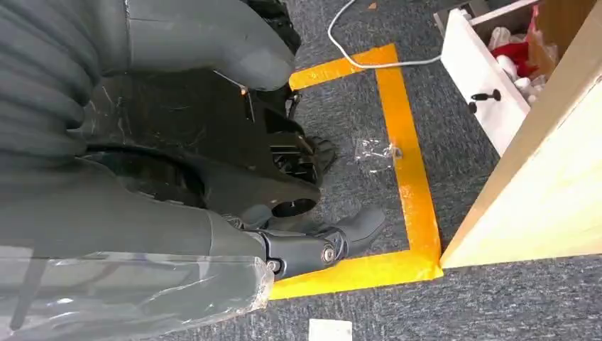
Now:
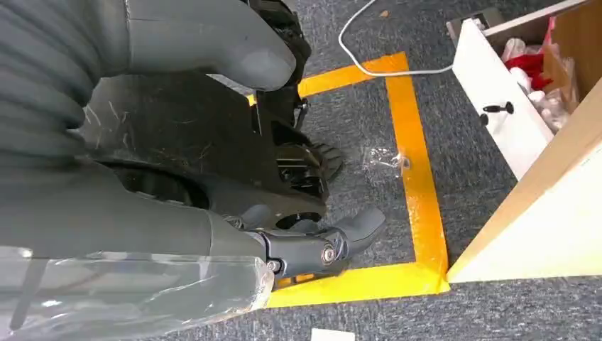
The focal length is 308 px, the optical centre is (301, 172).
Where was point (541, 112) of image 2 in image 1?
[527, 98]
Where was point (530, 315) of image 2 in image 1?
[521, 296]
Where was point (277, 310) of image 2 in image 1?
[275, 303]
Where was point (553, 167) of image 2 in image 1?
[531, 135]
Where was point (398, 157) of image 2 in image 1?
[390, 147]
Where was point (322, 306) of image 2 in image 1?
[319, 296]
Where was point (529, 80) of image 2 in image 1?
[515, 68]
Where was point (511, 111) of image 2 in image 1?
[498, 99]
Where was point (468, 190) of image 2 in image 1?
[458, 178]
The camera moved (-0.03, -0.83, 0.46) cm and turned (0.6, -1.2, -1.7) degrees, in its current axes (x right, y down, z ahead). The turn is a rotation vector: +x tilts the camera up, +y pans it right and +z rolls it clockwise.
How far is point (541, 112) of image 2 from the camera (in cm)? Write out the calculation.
Match in image 1: (527, 98)
Lens distortion: small
With the camera's turn undone = (527, 98) rotated by (-0.6, 1.2, 1.7) degrees = (539, 107)
Parallax in y = 107 − 112 = -5 px, too small to triangulate
Depth by eye ≈ 46.1 cm
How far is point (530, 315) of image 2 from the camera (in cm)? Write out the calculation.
Match in image 1: (521, 296)
Lens distortion: small
With the camera's turn undone = (521, 296) rotated by (-0.6, 1.2, 1.7) degrees = (528, 308)
Parallax in y = 308 − 315 = -7 px, too small to triangulate
Depth by eye ≈ 47.0 cm
